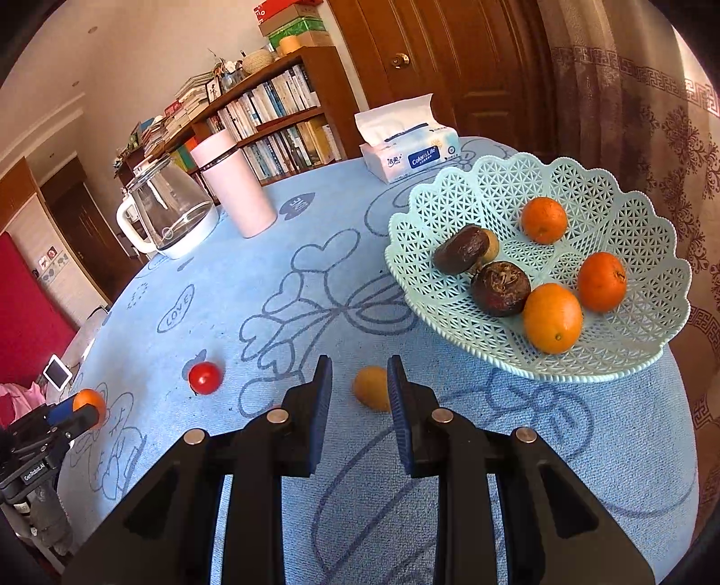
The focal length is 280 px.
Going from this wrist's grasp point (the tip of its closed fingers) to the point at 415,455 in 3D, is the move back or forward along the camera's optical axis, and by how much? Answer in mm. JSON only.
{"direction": "back", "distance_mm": 64}

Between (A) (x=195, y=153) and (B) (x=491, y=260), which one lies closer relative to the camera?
(B) (x=491, y=260)

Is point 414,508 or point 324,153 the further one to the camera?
point 324,153

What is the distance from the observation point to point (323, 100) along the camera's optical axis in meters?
0.849

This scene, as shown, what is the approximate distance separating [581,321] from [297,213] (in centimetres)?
36.5

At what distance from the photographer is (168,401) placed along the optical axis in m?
0.210

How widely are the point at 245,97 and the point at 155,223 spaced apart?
970 millimetres

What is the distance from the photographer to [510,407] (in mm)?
126

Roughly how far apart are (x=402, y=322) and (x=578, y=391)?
0.129 m

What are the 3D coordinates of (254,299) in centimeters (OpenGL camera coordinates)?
(-10.5, -0.4, -27.2)

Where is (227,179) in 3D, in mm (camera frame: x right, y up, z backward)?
(-176, 158, -325)

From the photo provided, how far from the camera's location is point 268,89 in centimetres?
91.9

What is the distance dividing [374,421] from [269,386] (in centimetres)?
8.6

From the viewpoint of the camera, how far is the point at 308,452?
0.066m

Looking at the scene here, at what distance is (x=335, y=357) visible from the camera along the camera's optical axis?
0.191 m

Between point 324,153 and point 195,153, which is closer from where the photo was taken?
point 195,153

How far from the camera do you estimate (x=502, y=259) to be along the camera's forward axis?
0.650ft

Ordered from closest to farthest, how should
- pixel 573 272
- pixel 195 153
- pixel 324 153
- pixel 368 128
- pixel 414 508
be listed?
1. pixel 414 508
2. pixel 573 272
3. pixel 195 153
4. pixel 368 128
5. pixel 324 153

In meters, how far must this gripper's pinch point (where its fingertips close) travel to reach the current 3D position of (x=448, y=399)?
0.058

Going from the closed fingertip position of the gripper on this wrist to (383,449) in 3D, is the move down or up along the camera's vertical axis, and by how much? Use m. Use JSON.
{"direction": "down", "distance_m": 0.049}

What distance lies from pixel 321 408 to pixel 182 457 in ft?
0.160

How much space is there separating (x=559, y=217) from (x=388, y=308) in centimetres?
15.5

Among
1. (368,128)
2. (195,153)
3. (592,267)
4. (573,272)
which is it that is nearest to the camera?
(592,267)

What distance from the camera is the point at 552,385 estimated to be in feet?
0.404

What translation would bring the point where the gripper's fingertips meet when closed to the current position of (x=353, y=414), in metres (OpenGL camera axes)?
(-0.003, -0.036, -0.027)

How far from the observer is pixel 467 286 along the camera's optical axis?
19.1 cm

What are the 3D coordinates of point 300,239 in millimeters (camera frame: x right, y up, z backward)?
(-68, 67, -323)
